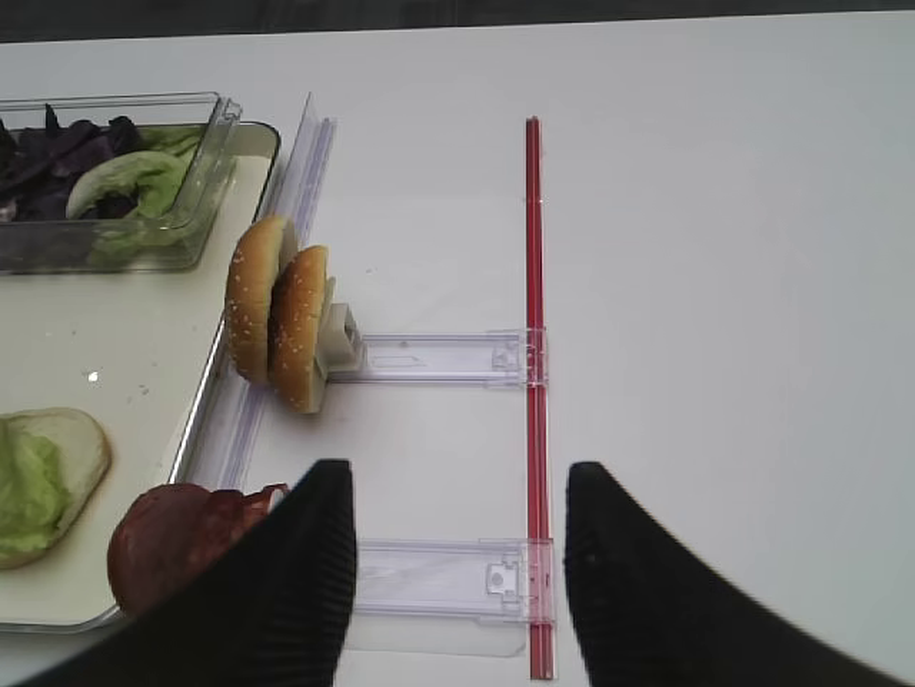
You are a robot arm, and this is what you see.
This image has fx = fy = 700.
**Question:** How long is a straight line from the fingertips to the patties at (177, 537)? [m] Reply in plain English.
**Answer:** About 0.226 m straight-line.

